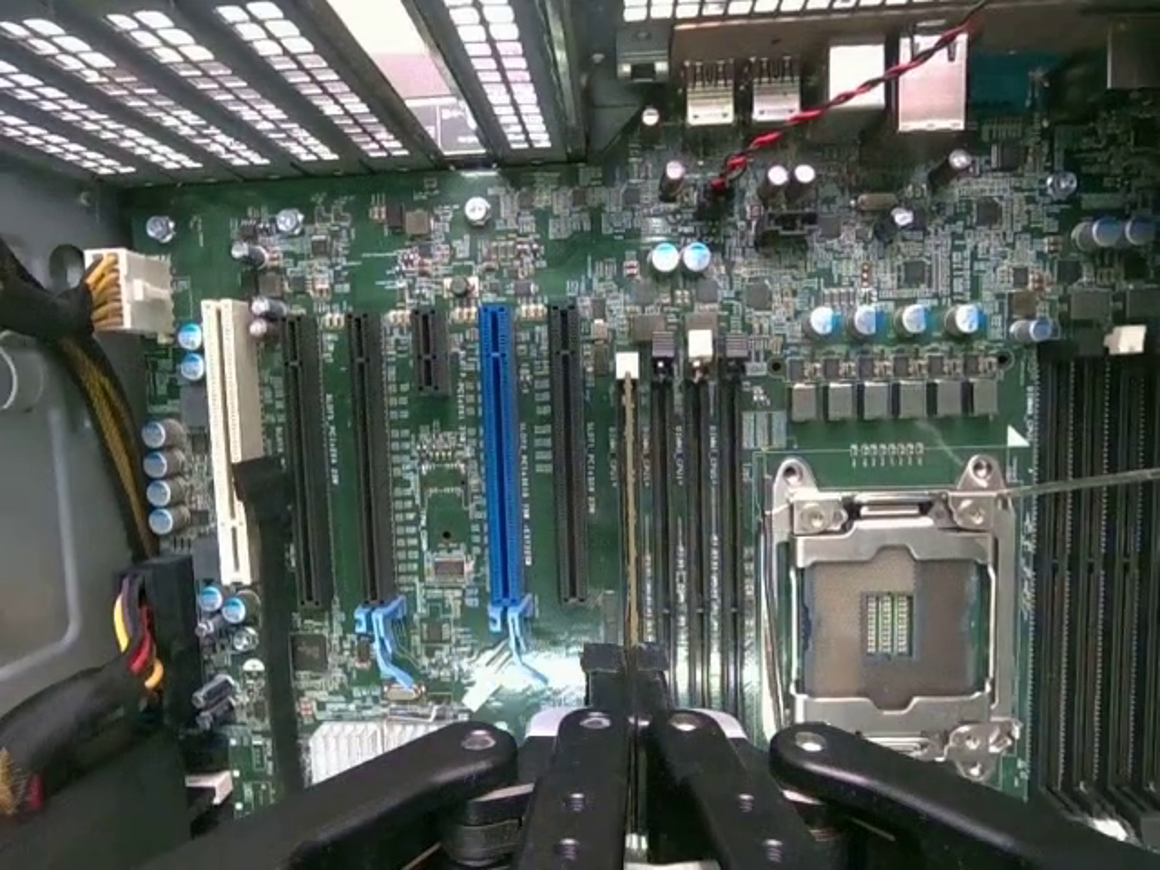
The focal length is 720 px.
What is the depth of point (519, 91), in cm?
16.3
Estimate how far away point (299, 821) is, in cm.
7.9
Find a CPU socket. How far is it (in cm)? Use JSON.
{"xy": [889, 593], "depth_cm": 21.6}
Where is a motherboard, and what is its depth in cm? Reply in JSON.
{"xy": [570, 406], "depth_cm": 21.1}
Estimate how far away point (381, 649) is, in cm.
21.5
